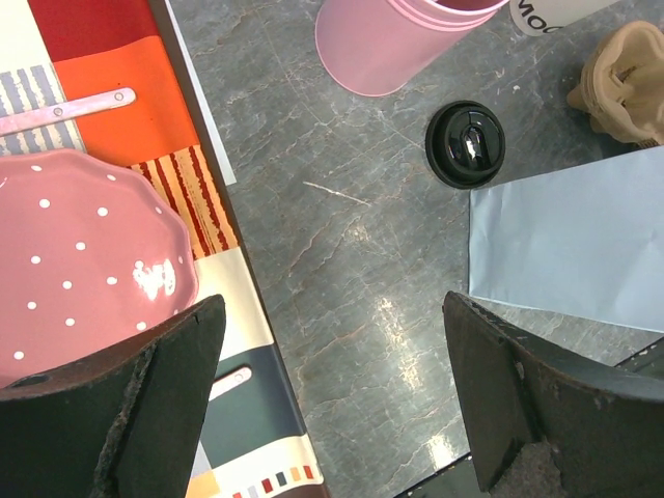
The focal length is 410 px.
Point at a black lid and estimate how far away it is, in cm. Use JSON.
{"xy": [464, 142], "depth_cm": 39.8}
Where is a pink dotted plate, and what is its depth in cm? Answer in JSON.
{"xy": [98, 264], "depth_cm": 32.6}
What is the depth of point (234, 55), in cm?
35.7
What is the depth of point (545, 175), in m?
0.326
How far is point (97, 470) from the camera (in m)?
0.071
